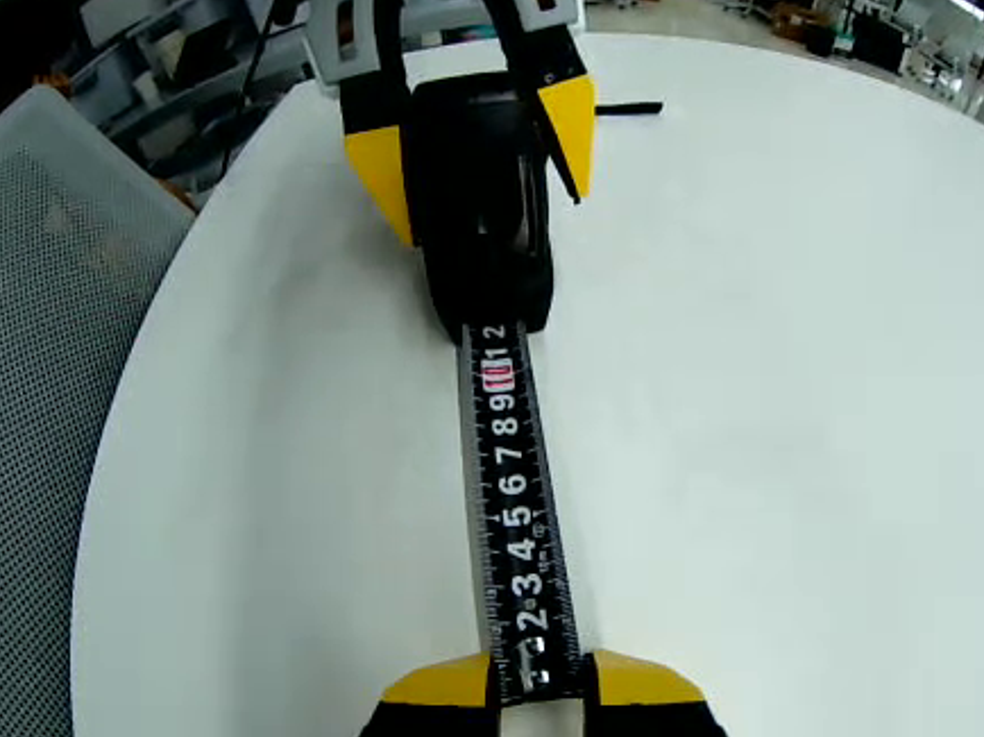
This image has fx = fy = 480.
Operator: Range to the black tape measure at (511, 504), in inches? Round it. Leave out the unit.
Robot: 5
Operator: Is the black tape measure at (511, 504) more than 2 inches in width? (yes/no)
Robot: No.
